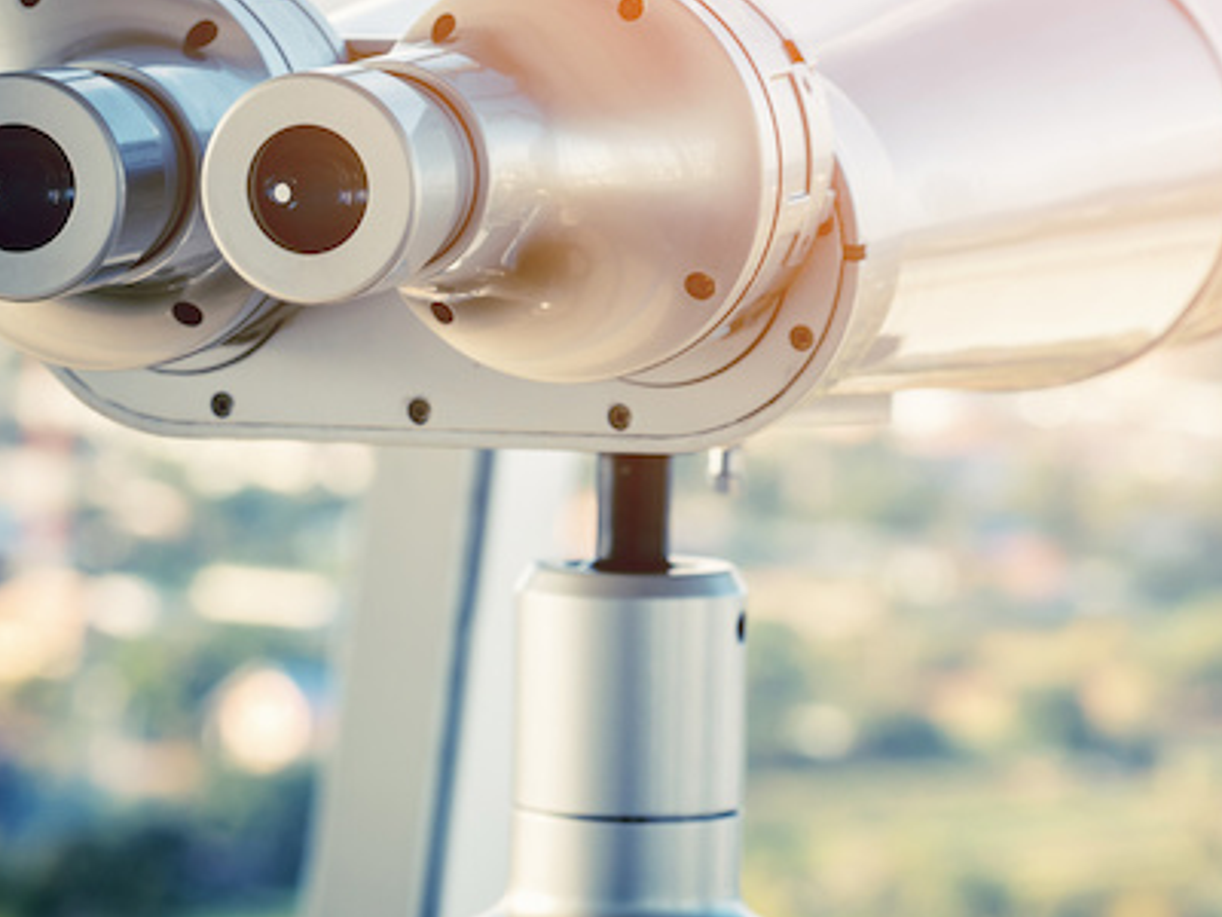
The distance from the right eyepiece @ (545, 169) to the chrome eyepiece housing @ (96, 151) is 8.3cm.
